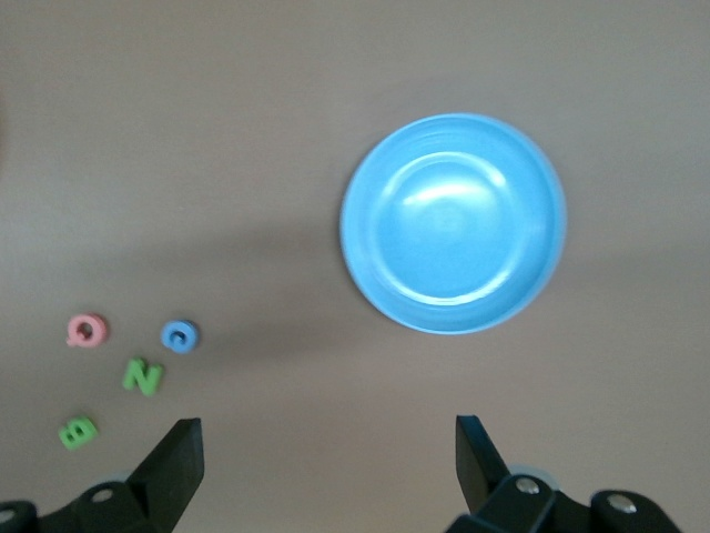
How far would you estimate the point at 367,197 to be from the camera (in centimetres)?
38.9

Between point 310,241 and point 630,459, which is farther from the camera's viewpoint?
point 630,459

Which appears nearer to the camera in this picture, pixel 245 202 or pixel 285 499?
pixel 245 202

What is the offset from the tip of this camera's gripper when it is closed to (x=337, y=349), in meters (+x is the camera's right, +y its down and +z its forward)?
(-0.009, 0.020, 0.259)

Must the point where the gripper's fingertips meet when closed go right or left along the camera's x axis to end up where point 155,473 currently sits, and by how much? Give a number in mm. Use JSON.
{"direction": "left", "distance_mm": 43}

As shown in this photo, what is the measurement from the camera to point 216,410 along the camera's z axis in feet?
1.420

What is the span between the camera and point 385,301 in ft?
1.315

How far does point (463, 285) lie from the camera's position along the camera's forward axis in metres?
0.406

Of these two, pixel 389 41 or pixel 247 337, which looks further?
pixel 247 337

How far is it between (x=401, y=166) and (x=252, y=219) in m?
0.147

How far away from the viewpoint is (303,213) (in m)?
0.405

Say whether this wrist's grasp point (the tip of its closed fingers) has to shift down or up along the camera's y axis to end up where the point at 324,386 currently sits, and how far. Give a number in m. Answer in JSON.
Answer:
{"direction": "down", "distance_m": 0.059}

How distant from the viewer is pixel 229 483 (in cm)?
44.3

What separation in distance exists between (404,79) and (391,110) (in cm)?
3.0

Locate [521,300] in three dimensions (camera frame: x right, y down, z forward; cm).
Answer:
(15.0, 2.9, 39.2)

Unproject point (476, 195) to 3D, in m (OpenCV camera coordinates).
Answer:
(0.110, -0.067, 0.396)

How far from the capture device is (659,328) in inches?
16.45

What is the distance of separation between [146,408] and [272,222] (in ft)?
0.754

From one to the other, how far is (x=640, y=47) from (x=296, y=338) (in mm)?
414

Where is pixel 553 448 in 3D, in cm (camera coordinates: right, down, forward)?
(20.0, 18.4, 43.5)

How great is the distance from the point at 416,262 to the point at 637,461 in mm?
310

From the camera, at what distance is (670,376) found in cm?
42.5

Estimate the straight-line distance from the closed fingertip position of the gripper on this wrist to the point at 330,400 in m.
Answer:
0.277

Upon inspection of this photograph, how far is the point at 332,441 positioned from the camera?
1.430 ft

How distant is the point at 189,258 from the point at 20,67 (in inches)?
8.92
